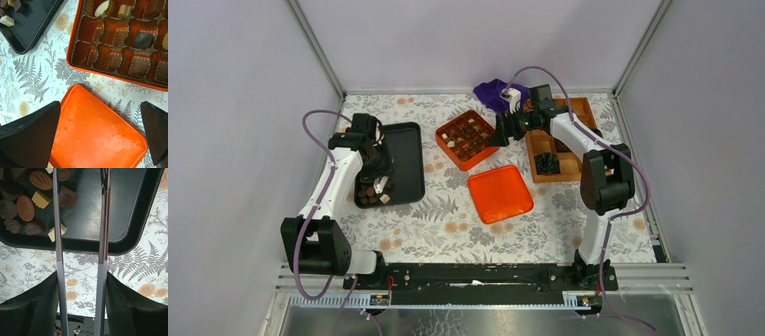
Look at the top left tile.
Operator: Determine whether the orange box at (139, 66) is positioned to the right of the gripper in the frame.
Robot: Yep.
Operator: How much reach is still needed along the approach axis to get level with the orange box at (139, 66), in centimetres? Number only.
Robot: 10.1
